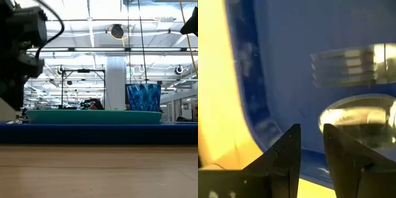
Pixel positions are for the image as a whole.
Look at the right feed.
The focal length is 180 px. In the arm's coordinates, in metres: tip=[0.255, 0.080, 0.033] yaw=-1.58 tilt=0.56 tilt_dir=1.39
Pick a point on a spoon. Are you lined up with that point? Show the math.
Spoon: at (370, 119)
Going straight down, the gripper lands at: (330, 119)
Error right in the picture ~ 0.026 m
Error up in the picture ~ 0.004 m
Picture right, in the arm's axes = (cos(yaw), sin(yaw)) = (cos(-1.58), sin(-1.58)) = (-0.009, -1.000)
Picture up, in the arm's axes = (-sin(yaw), cos(yaw)) = (1.000, -0.009)
Move = error right * picture right + error up * picture up = 0.026 * (-0.009, -1.000) + 0.004 * (1.000, -0.009) = (0.004, -0.026) m
New position = tip + move = (0.255, 0.080) + (0.004, -0.026) = (0.259, 0.054) m
Length of the move = sqrt(0.004**2 + (-0.026)**2) = 0.026 m
Lined up (within 0.02 m)? 0.026 >= 0.02, so no
